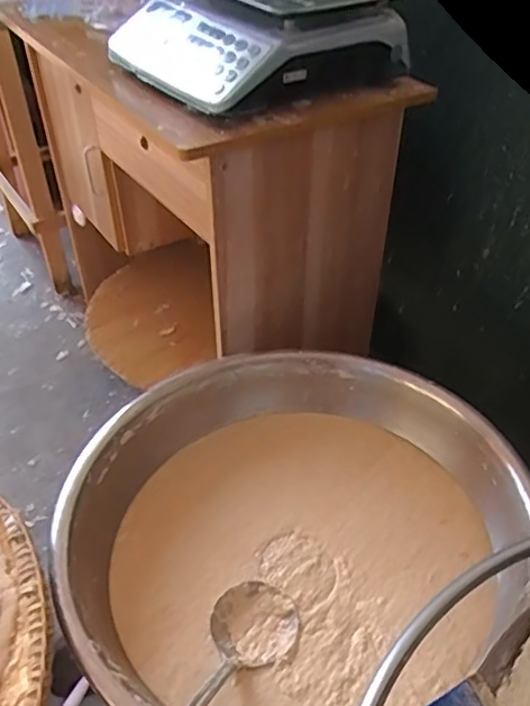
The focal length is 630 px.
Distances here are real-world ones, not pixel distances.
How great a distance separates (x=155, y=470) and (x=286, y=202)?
1.466 feet

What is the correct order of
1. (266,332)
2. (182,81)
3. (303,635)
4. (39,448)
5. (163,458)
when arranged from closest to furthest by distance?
(303,635) < (182,81) < (163,458) < (266,332) < (39,448)

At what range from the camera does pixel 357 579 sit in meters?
0.818

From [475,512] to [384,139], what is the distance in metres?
0.576

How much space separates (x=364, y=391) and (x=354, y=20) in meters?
0.523

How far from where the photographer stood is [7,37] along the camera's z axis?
1295 mm

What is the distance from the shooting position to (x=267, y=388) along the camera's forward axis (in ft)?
3.292

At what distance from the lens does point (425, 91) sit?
95.1cm

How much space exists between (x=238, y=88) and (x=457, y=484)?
620 mm

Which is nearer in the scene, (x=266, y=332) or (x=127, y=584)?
(x=127, y=584)

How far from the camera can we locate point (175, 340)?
1.390 m

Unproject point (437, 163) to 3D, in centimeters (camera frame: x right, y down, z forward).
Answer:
(32.9, -35.9, 120.9)

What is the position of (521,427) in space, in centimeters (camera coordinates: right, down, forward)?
(53.1, 15.4, 126.9)

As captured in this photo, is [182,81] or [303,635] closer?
[303,635]

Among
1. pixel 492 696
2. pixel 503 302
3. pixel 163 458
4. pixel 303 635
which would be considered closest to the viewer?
pixel 492 696

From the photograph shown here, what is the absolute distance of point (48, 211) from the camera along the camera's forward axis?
64.43 inches

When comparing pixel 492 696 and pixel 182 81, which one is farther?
pixel 182 81

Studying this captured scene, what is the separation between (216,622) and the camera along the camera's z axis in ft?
2.561

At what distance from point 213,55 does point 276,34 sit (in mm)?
89

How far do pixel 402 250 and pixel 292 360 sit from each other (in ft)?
1.733

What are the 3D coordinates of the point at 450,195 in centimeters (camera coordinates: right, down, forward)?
(35.9, -30.2, 122.0)

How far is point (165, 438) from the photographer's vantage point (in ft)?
3.104

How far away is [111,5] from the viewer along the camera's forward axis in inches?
45.26
